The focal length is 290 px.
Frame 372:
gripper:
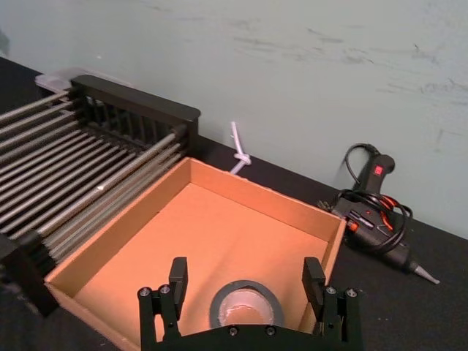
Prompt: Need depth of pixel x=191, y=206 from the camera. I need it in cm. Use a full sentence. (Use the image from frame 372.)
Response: Pixel x=191, y=206 sits 35.7 centimeters from the camera.

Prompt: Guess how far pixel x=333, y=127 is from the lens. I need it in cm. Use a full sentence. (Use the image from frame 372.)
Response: The estimated depth of pixel x=333, y=127 from the camera is 36.8 centimeters.

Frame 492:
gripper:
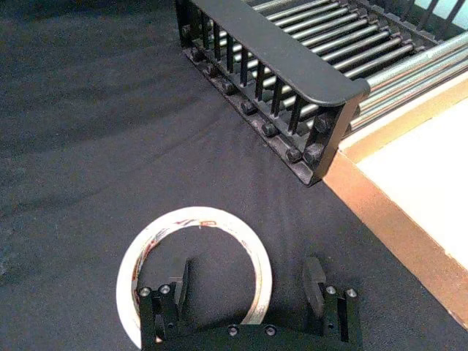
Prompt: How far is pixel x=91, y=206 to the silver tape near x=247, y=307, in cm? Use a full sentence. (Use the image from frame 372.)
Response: Pixel x=91, y=206 and the silver tape near x=247, y=307 sit about 17.0 centimeters from each other.

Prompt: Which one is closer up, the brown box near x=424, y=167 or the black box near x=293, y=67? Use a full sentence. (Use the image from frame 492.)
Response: Comparing how far the brown box near x=424, y=167 and the black box near x=293, y=67 are from the camera, the nearer is the black box.

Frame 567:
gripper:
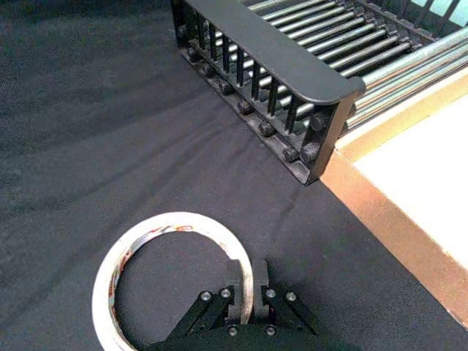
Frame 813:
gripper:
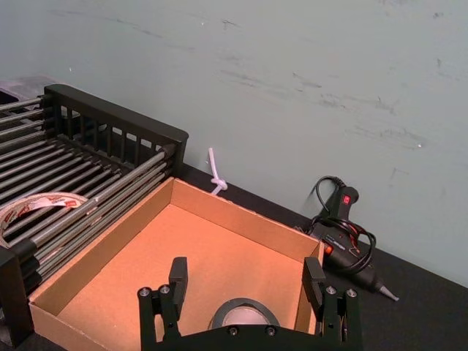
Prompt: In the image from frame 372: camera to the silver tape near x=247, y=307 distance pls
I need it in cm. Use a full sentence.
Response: The camera sees the silver tape near x=247, y=307 at a depth of 26.3 centimeters.

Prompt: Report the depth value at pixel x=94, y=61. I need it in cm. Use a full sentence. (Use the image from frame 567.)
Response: The image puts pixel x=94, y=61 at a depth of 31.4 centimeters.

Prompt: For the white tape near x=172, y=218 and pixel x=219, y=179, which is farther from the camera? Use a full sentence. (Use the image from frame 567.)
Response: Of the white tape near x=172, y=218 and pixel x=219, y=179, the one with the larger depth is pixel x=219, y=179.

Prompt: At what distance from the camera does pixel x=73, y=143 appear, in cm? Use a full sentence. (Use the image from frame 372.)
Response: The depth of pixel x=73, y=143 is 42.6 centimeters.

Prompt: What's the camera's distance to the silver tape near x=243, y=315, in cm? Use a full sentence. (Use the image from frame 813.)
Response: From the lens, the silver tape near x=243, y=315 is about 24.9 centimeters away.

